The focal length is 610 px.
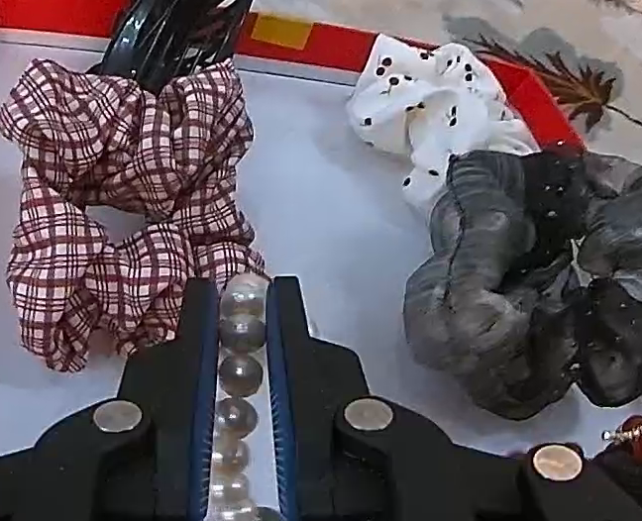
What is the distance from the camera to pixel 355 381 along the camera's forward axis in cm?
9.4

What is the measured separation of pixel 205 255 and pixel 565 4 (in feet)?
1.37

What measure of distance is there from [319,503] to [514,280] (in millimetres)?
123

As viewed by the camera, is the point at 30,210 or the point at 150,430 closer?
the point at 150,430

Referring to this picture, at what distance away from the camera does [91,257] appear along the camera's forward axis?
0.14m

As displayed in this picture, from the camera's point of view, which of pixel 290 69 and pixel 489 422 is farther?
pixel 290 69

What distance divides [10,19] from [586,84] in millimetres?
342

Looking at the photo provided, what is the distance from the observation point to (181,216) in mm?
159

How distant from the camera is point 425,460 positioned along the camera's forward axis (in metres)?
0.08

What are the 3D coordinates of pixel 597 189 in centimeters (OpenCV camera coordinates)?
(9.2, -1.9, 18.6)

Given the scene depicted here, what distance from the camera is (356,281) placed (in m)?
0.20

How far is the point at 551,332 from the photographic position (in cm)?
17.4

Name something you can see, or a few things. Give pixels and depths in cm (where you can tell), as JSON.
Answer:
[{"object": "pearl bracelet", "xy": [239, 417]}, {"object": "white dotted scrunchie", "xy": [432, 105], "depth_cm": 21.6}, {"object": "grey sheer scrunchie", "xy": [556, 278], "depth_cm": 18.2}, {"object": "checked scrunchie", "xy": [130, 209], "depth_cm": 15.7}]

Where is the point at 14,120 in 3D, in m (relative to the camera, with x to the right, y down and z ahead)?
(-0.074, -0.032, 0.131)

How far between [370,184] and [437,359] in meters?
0.09

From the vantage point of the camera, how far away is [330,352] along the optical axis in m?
0.10

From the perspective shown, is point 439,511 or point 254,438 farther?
point 254,438

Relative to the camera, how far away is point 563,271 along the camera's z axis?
0.604 ft
